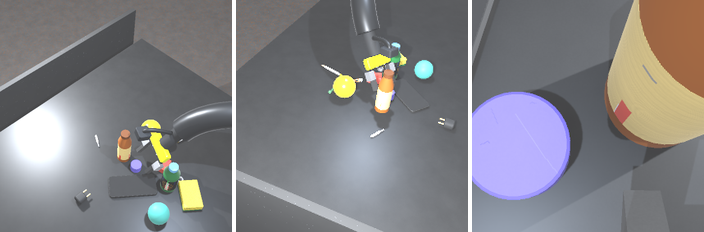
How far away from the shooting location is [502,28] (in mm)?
173

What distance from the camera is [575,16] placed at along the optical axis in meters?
0.17

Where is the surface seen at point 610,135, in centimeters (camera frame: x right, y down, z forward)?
(1.0, 0.8, 16.7)

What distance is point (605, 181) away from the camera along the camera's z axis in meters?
0.16

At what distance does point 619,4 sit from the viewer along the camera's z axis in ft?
0.58

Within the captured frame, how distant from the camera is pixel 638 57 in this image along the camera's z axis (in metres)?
0.09

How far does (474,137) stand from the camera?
137mm

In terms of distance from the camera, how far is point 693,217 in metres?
0.16

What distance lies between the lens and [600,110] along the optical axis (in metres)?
0.17

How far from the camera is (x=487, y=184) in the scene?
135mm

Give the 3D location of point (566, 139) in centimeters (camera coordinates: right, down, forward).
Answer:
(-0.7, 0.8, 13.8)

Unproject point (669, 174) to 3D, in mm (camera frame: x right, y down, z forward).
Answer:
(34, 25, 165)
